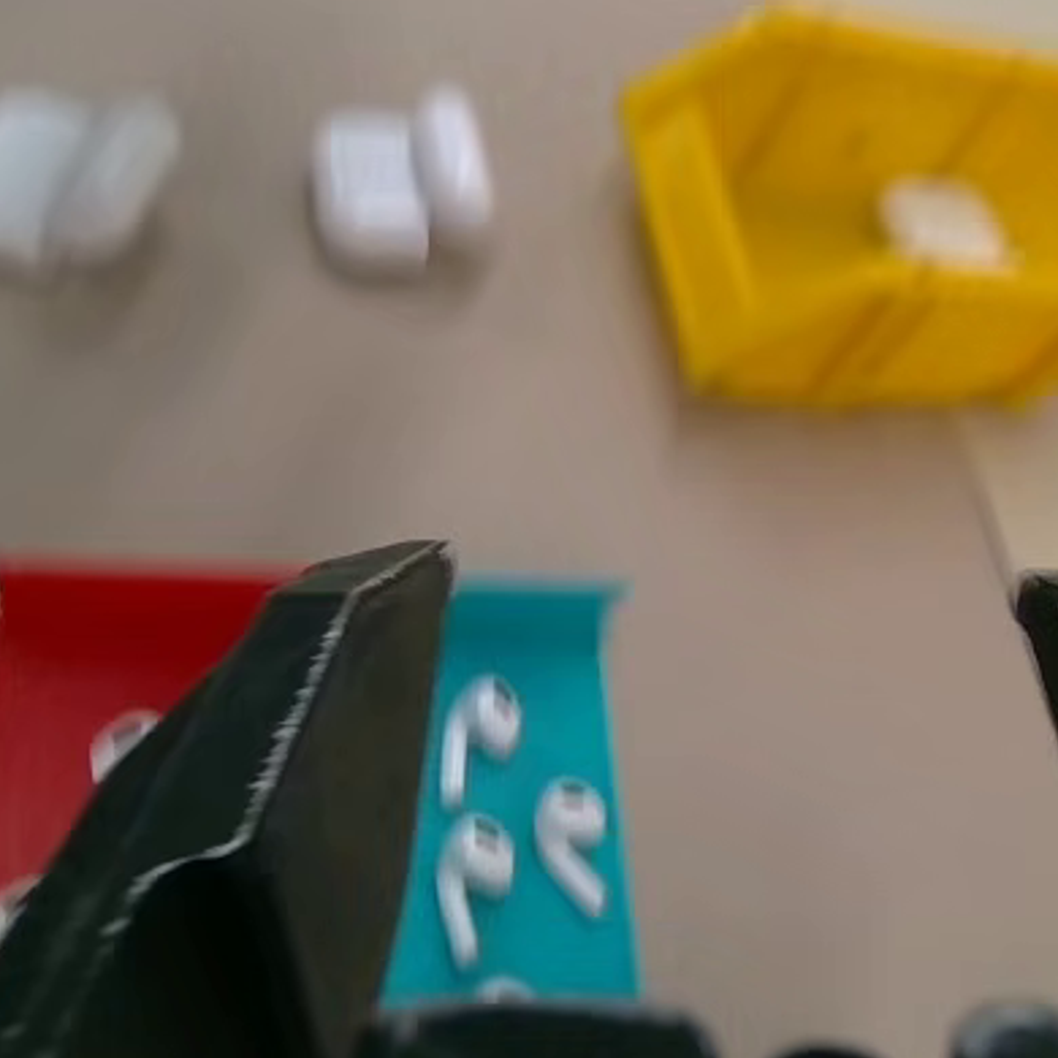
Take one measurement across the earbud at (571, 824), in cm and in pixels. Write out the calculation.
Actual size ≈ 2.8 cm
Edges: (571, 779), (571, 899)
Size in the image = 899 - 779 = 120 px
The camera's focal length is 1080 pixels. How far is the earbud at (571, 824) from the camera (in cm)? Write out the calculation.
Distance = focal length · actual size / size in the image = 1080 · 2.8 / 120 = 25.2 cm
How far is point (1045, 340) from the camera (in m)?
0.35
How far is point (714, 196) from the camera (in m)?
0.33
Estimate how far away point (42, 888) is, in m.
0.06
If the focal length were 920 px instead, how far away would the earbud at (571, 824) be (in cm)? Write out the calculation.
Distance = focal length · actual size / size in the image = 920 · 2.8 / 120 = 21.5 cm
